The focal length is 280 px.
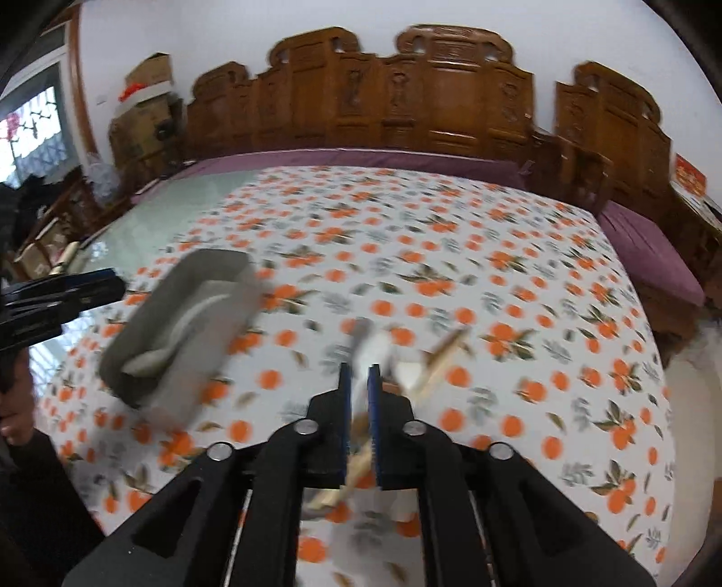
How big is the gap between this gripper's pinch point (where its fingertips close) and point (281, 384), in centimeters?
13.6

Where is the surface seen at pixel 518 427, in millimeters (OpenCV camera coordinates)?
(134, 104, 190)

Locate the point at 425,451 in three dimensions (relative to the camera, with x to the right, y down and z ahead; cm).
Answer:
(1.8, 4.1, 6.8)

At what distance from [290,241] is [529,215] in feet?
1.398

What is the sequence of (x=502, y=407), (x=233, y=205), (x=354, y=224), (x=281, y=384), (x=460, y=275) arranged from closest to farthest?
(x=502, y=407) → (x=281, y=384) → (x=460, y=275) → (x=354, y=224) → (x=233, y=205)

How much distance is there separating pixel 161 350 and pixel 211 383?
78 millimetres

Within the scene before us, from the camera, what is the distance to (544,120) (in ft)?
2.665

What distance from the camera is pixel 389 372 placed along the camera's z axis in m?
0.235

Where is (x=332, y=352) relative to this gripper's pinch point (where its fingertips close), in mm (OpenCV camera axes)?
(-26, 9, 132)

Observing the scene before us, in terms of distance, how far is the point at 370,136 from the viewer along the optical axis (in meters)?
1.112

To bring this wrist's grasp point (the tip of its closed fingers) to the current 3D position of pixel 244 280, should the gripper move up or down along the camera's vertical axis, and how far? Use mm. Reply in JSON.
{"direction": "up", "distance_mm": 62}

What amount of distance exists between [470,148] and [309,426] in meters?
1.246

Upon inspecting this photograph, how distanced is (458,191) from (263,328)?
443 mm

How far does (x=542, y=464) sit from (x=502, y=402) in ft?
0.226

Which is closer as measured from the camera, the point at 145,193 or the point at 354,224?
the point at 354,224

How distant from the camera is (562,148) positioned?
1.517 feet

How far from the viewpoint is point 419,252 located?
36.0 centimetres

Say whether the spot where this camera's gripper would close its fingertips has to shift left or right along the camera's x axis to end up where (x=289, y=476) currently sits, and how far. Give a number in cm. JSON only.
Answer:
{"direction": "left", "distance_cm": 1.9}

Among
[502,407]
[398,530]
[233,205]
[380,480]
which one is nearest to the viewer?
[380,480]

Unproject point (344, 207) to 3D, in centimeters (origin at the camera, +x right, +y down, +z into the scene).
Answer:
(-2.5, -17.1, 46.7)

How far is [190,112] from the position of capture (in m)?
1.337

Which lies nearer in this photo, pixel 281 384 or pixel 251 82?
pixel 281 384

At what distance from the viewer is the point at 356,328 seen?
0.912 ft

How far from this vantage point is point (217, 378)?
24.4 cm

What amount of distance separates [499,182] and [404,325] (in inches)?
33.24

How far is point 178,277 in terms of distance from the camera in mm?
305

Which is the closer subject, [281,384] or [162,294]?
[281,384]
